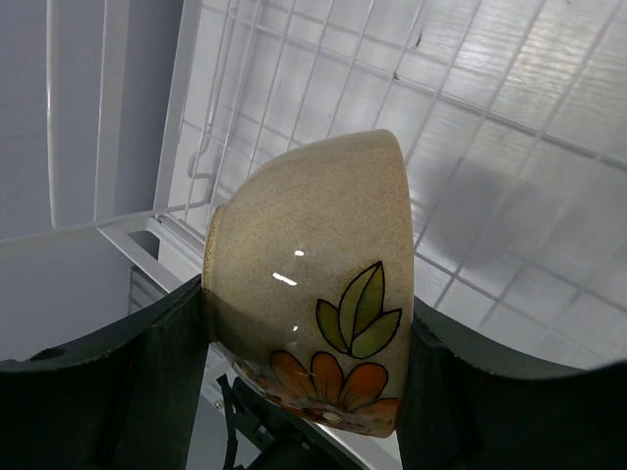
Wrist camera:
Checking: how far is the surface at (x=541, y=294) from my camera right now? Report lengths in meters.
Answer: 0.232 m.
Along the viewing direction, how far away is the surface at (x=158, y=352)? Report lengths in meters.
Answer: 0.094 m.
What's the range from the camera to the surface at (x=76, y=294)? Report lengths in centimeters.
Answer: 43.6 cm.
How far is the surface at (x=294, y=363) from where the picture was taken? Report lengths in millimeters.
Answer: 107 mm.
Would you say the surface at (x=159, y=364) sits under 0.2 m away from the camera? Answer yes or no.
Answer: Yes.
